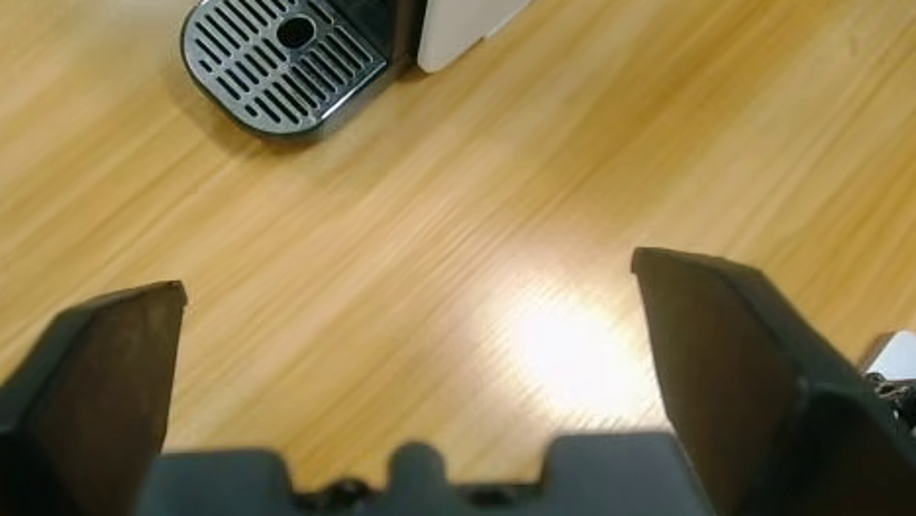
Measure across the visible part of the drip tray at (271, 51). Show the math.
Real size ≈ 7.3 cm
Edges: (223, 107), (326, 5)
Size in pixels = √((326 − 223)² + (107 − 5)²) = 145 px
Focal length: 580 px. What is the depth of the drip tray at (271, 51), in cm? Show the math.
Distance from the camera = focal length × real size / size in pixels = 580 × 7.3 / 145 = 29.2 cm
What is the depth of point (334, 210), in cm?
29.8
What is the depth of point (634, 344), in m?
0.30
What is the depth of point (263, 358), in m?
0.28
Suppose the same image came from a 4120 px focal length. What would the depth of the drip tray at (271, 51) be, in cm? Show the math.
Distance from the camera = focal length × real size / size in pixels = 4120 × 7.3 / 145 = 207.4 cm
